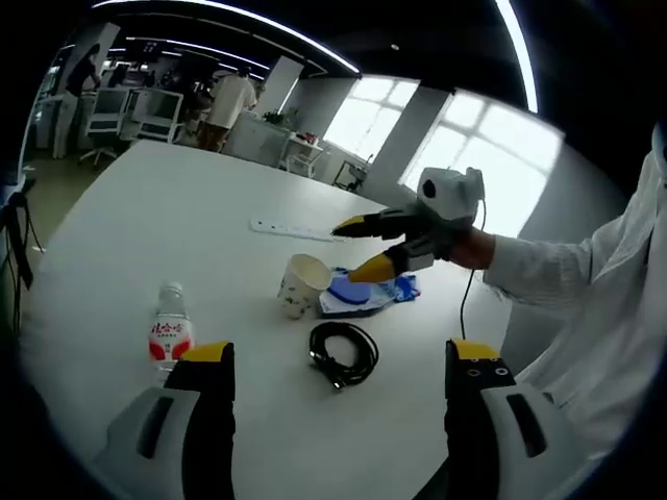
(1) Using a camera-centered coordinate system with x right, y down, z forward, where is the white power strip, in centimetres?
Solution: (-19.5, -5.6, 49.2)
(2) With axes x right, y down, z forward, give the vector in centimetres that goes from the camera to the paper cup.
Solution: (-4.8, 3.0, 33.2)
